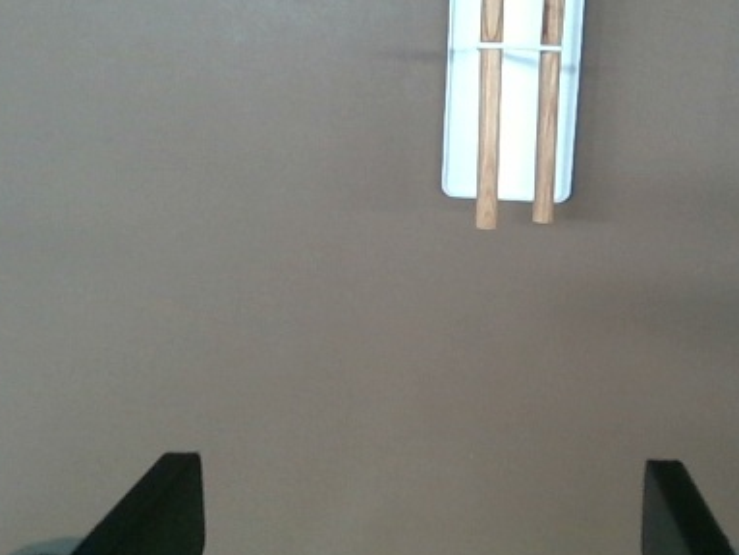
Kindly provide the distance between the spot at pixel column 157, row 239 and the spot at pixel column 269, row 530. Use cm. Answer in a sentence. The actual distance between the spot at pixel column 157, row 239 and the spot at pixel column 269, row 530 is close to 28.9cm.
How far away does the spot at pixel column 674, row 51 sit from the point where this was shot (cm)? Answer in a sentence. Relative to the camera, the spot at pixel column 674, row 51 sits at a depth of 55.7cm.
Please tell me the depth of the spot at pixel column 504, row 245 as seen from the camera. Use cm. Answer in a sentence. In camera coordinates, the spot at pixel column 504, row 245 has a depth of 62.3cm.
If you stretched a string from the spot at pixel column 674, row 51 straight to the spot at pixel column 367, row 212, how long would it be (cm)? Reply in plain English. Straight-line distance, the spot at pixel column 674, row 51 to the spot at pixel column 367, row 212: 28.4cm.
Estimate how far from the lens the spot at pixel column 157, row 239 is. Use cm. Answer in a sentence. The spot at pixel column 157, row 239 has a depth from the camera of 67.8cm.
